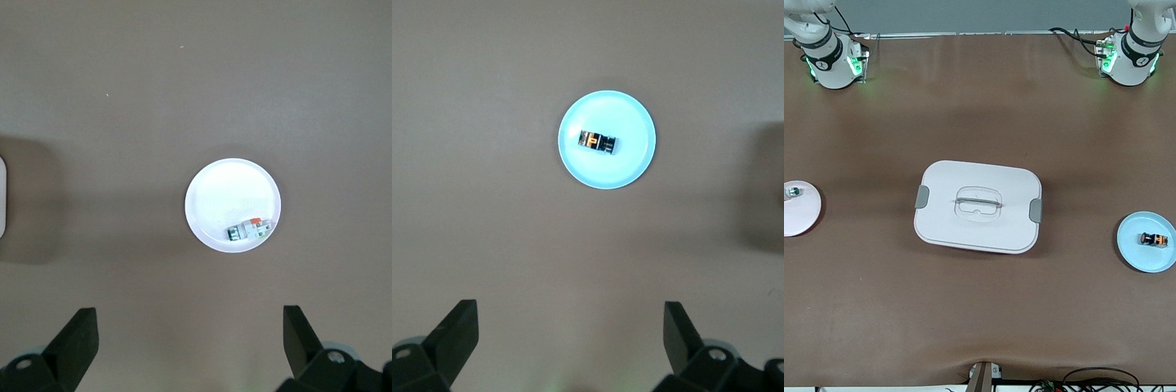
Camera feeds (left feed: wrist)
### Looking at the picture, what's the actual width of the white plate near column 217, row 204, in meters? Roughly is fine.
0.19 m

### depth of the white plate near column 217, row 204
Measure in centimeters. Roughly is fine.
62 cm

